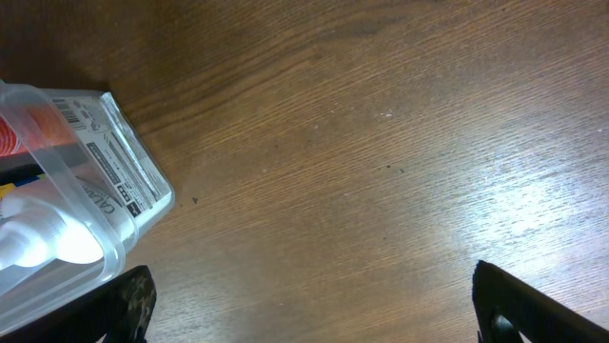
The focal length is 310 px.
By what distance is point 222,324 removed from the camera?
30.6 centimetres

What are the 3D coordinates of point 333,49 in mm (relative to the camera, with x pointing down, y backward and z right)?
(-89, -226, 23)

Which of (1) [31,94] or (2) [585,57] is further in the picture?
(2) [585,57]

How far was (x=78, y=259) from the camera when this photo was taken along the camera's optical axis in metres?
0.179

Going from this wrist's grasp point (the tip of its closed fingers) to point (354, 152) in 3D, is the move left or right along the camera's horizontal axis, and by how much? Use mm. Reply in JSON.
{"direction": "right", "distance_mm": 42}

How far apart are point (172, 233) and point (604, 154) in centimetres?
35.6

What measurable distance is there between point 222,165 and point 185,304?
0.151 metres

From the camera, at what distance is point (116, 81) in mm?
247

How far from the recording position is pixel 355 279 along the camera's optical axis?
27.8 centimetres

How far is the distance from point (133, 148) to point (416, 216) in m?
0.233

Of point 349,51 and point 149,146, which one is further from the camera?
point 149,146

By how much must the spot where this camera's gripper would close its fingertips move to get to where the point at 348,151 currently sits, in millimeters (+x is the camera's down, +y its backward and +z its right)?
(-50, -151, 38)

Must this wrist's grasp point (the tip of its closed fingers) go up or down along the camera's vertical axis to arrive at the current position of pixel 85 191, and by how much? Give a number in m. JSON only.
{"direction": "up", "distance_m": 0.023}

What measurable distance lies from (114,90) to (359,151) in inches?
8.04

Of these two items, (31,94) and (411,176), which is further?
(411,176)

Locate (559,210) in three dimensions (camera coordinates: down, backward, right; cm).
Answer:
(3.2, -24.4, 20.6)

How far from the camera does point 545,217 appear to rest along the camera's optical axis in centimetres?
24.7

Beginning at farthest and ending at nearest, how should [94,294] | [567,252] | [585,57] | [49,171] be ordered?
1. [567,252]
2. [585,57]
3. [49,171]
4. [94,294]

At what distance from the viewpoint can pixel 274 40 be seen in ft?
0.749

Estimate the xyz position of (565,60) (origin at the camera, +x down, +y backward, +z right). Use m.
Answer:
(-0.077, -0.215, 0.185)

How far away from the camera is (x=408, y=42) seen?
22.0 cm

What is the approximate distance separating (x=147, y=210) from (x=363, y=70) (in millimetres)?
189

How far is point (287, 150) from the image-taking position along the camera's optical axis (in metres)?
0.250

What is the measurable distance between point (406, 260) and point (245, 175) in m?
0.157

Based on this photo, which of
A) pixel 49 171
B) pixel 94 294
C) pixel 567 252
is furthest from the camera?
pixel 567 252

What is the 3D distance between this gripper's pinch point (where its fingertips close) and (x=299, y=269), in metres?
0.193

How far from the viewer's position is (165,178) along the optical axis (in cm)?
26.0
